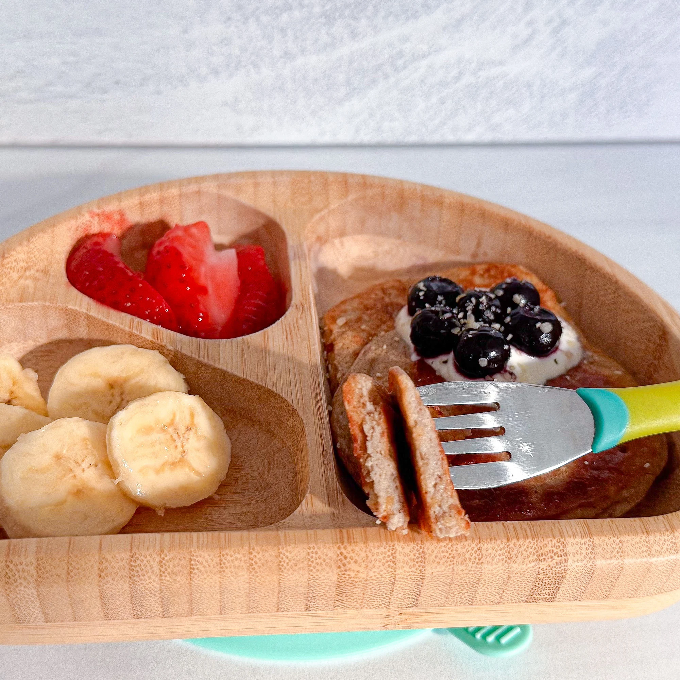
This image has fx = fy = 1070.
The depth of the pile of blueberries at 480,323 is 259 millimeters.
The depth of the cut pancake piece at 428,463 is 210 millimeters.
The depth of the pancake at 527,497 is 237 millimeters.
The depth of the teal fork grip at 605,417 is 231 millimeters.
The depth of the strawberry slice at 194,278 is 280 millimeters.
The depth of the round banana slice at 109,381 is 252 millimeters.
